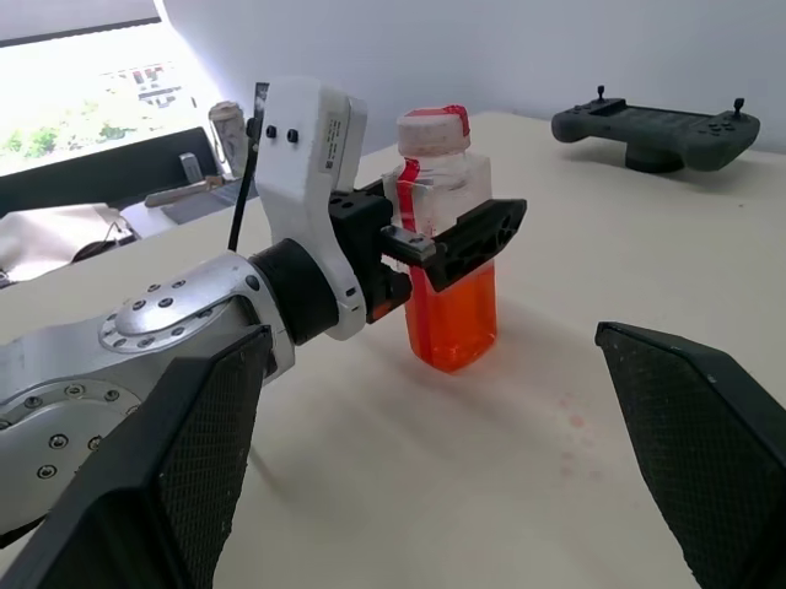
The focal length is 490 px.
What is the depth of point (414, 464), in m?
0.263
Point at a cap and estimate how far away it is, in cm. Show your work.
Location: (430, 131)
Edge pixels: (398, 135), (468, 128)
Size in pixels = √((468 - 398)² + (135 - 128)²) = 70 px
Actual size ≈ 3.9 cm
Depth = focal length × actual size / size in pixels = 490 × 3.9 / 70 = 27.3 cm
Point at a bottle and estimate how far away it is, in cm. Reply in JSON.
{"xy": [443, 180], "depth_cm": 26.6}
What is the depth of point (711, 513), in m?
0.068
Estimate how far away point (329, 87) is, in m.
0.205
